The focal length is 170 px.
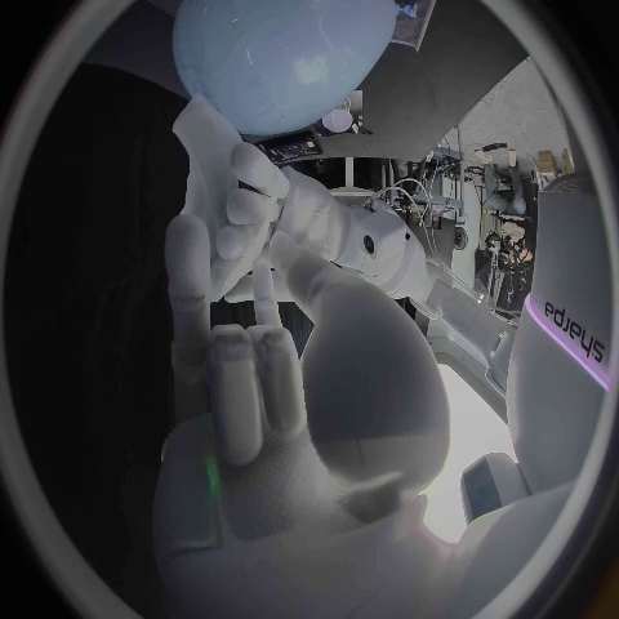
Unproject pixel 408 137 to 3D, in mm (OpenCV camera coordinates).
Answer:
(303, -404, 361)

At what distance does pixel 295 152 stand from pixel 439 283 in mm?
528

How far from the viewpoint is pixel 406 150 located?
1.405 ft

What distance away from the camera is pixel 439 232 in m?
1.13

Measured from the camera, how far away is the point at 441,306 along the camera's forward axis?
0.37m

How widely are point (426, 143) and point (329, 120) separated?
0.30 m

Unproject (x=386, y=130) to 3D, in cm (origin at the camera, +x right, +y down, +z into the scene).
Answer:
(23.0, -40.3, 36.0)

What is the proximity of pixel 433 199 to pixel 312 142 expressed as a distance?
1160 millimetres

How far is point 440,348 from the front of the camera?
2704 mm

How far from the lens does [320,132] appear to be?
0.39m

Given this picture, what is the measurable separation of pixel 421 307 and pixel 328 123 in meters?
0.47

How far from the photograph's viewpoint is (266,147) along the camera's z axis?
442 millimetres

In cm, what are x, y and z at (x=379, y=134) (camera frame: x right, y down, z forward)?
(22.0, -41.0, 38.4)

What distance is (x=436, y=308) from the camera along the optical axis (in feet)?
1.23

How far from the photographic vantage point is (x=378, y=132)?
1.226 ft

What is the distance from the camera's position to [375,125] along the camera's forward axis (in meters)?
0.35
